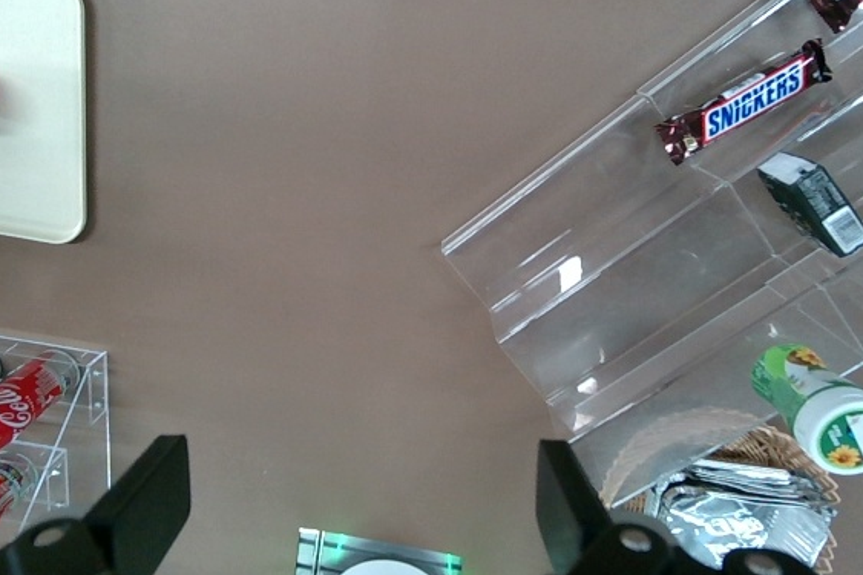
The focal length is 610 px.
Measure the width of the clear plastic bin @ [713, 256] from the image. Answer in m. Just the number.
0.101
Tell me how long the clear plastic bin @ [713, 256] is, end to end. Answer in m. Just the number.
0.263
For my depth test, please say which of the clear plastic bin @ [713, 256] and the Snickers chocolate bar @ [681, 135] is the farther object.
clear plastic bin
